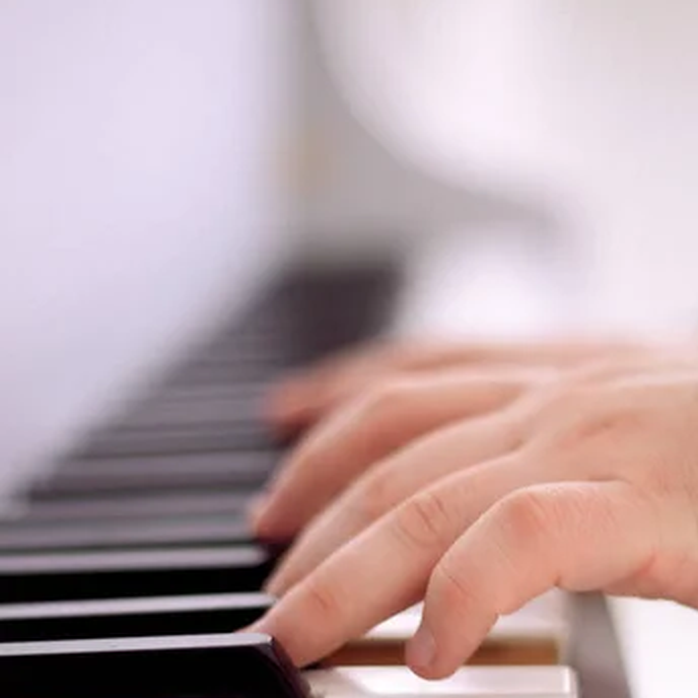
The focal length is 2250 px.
Query: How wide do my fingers need to spread to hold the black piano key seen at (157, 475) (cm)? Digits only.
Result: 1.2
Query: Along its longest axis, how long is the black piano key seen at (157, 475) (cm)? Digits only.
Result: 8.5
Query: Could you estimate how far the black piano key seen at (157, 475) is from the camera (cm)? Digits only.
Result: 77.7
